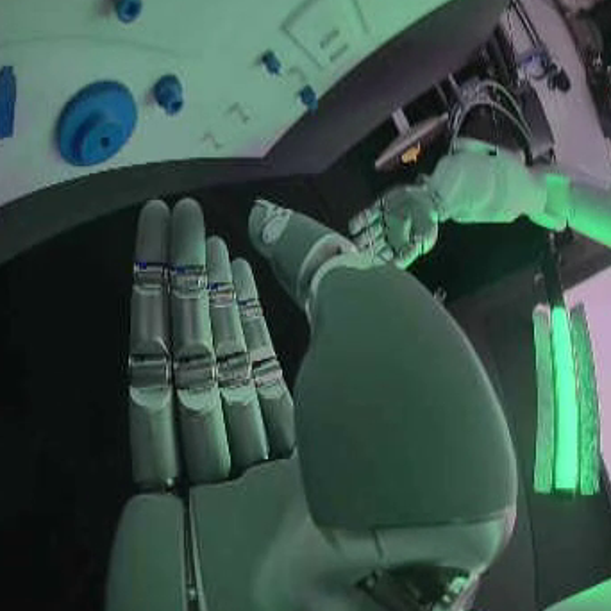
Question: the spot at column 501, row 283 further from lens than the spot at column 284, row 106
Yes or no?
Answer: yes

Question: Is the spot at column 488, row 347 nearer the camera than the spot at column 472, row 90, or is it the reverse?
Answer: the spot at column 472, row 90

Question: Is it the case that the spot at column 295, row 81 is closer to the camera than the spot at column 174, row 75? Yes or no?
Answer: no

Question: The spot at column 501, row 283 is how far from the spot at column 174, row 75?
Answer: about 277.9 cm

